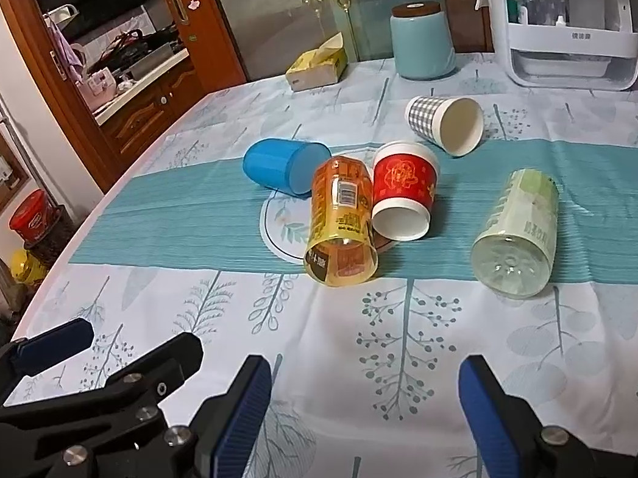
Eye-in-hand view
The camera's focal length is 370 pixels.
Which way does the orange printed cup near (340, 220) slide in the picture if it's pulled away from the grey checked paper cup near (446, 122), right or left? Left
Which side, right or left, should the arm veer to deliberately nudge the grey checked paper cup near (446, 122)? Right
